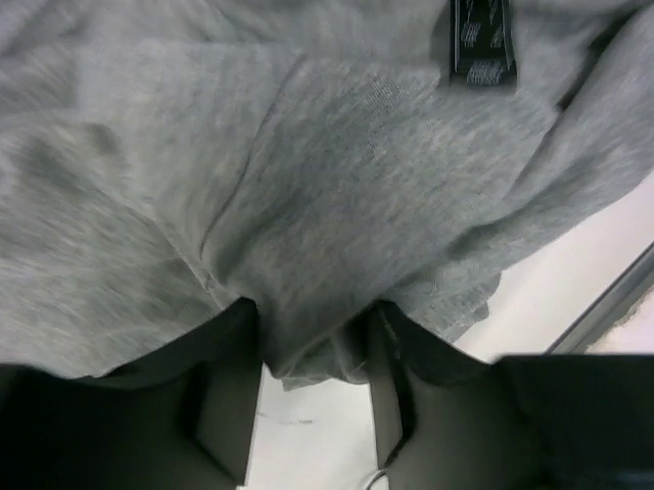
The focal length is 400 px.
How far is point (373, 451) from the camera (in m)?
0.299
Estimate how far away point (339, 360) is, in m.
0.132
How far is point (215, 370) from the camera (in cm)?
7.8
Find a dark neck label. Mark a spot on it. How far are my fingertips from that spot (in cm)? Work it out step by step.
Where the fingertips would meet: pixel (313, 294), depth ≈ 14.9 cm
Dark neck label: pixel (482, 60), depth ≈ 11.1 cm
Ahead = object depth − fingertip depth = 11.1 − 14.9 = -3.8 cm
Right of the fingertips ≈ 4.9 cm
Down from the fingertips ≈ -7.0 cm
Straight-line distance = √(ahead² + right² + down²) = √((-3.8)² + 4.9² + (-7.0)²) = 9.4 cm
